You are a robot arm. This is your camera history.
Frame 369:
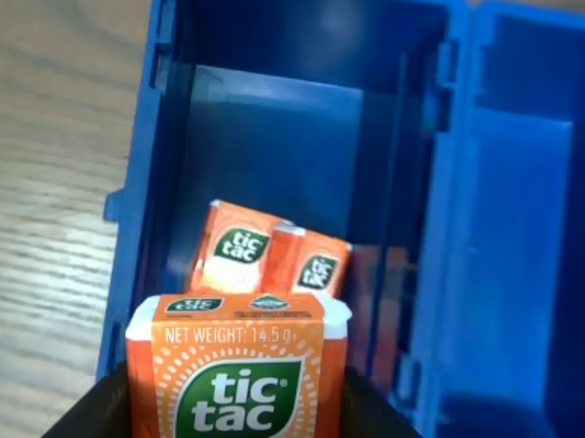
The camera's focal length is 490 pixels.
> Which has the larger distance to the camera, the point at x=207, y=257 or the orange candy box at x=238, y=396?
The point at x=207, y=257
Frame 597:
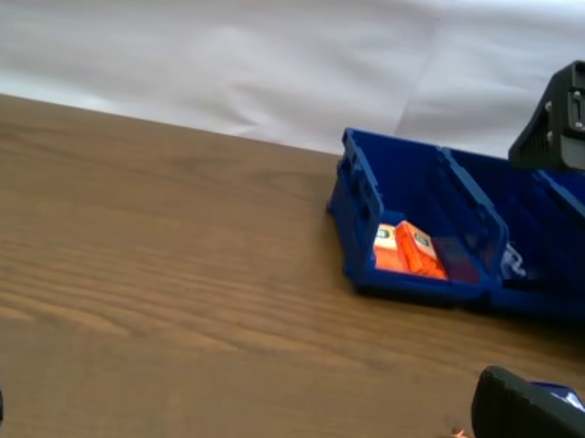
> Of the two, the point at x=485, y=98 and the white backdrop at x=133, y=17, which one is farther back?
The point at x=485, y=98
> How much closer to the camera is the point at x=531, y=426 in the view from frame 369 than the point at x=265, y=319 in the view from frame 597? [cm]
12.7 cm
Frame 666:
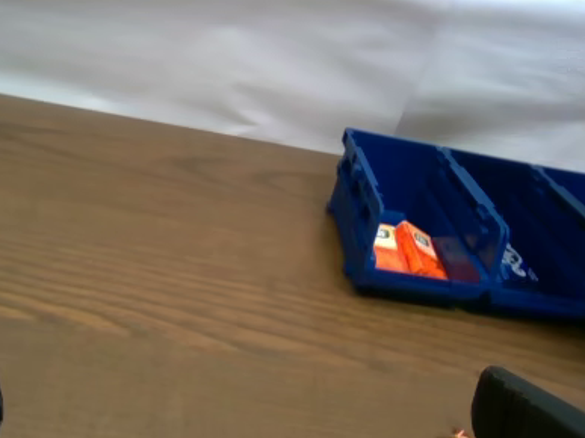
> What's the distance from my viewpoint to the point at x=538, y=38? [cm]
57.5 cm
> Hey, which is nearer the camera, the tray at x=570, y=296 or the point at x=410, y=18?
The tray at x=570, y=296
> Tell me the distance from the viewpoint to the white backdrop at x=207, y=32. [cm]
54.2 cm
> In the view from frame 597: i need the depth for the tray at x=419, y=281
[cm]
39.7 cm
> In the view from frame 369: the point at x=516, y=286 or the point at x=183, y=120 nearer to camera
The point at x=183, y=120
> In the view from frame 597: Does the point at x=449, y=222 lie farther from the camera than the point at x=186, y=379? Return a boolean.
True
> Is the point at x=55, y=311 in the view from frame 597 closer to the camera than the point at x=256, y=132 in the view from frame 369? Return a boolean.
False
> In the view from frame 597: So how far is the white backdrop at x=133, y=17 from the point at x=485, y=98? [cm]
42.0 cm
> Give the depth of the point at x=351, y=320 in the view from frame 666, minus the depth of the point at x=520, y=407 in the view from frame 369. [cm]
14.2 cm
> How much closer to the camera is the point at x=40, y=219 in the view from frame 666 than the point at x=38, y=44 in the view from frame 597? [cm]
15.1 cm
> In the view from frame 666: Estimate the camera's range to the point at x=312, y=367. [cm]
33.2 cm
